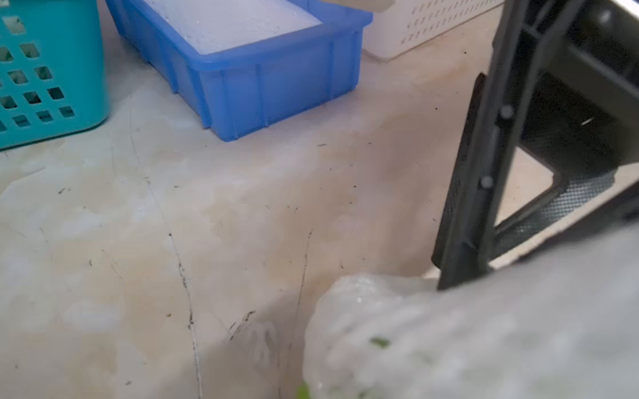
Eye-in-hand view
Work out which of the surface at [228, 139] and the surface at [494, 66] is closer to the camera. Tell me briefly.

The surface at [494, 66] is nearer the lens.

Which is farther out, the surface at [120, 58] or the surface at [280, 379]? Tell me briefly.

It would be the surface at [120, 58].

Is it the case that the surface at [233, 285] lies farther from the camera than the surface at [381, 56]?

no

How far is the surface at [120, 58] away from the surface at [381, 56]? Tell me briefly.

208 mm or so.

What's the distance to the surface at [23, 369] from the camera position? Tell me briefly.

185 mm or so.

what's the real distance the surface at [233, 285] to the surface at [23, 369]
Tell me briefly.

Somewhere around 84 mm.

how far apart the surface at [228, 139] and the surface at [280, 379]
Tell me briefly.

They're about 156 mm apart.

